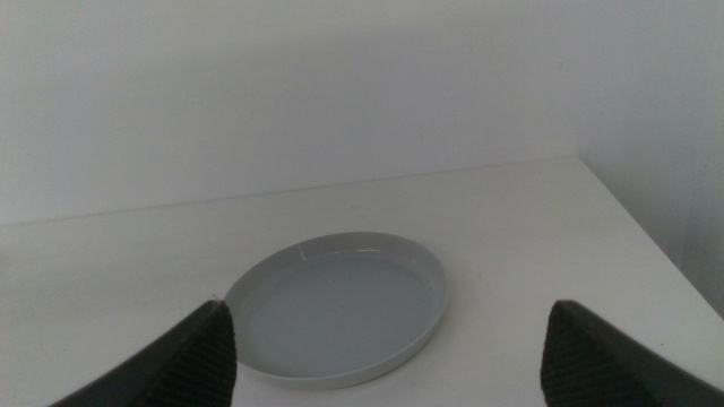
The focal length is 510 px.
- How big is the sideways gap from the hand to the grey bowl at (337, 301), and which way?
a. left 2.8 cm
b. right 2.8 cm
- a. left 2.8 cm
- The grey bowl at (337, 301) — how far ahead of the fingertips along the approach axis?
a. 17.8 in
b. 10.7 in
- b. 10.7 in
